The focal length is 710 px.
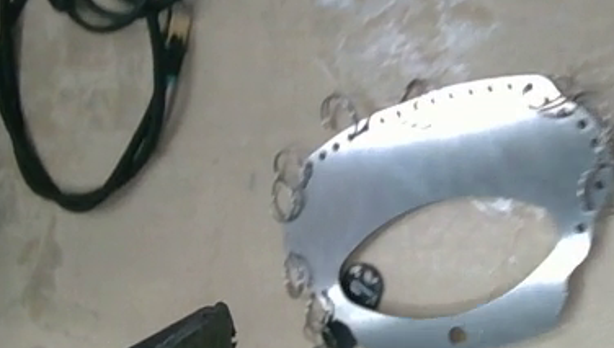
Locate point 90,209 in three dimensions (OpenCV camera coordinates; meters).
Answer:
(-0.129, 0.022, 0.463)

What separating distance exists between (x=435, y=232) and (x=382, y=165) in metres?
0.042

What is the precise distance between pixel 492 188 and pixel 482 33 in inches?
2.76

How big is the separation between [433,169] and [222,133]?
0.438 feet

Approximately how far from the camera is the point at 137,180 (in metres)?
0.450

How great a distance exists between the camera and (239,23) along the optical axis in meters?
0.401

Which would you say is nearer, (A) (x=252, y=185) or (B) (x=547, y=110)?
(B) (x=547, y=110)

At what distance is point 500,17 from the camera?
0.307 meters

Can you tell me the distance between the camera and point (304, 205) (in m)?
0.373

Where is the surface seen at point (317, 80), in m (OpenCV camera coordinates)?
(0.007, -0.047, 0.369)

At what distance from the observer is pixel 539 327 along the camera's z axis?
295 millimetres

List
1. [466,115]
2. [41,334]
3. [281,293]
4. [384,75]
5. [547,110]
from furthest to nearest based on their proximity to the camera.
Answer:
[41,334] > [281,293] > [384,75] > [466,115] > [547,110]

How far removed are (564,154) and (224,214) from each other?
19.6cm

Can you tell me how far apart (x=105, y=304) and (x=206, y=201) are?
109 millimetres

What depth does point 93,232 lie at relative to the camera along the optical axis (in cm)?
47.4

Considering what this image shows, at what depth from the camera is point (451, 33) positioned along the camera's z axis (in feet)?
1.056

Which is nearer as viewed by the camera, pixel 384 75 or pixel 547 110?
pixel 547 110

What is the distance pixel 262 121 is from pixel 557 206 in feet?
0.553

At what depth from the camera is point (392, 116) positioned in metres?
0.339

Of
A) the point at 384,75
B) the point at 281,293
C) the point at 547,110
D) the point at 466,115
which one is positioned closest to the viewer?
the point at 547,110

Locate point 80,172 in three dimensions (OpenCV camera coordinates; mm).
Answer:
(-140, -1, 481)

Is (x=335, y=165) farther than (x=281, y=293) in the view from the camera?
No

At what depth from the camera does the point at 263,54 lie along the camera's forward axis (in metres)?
0.390
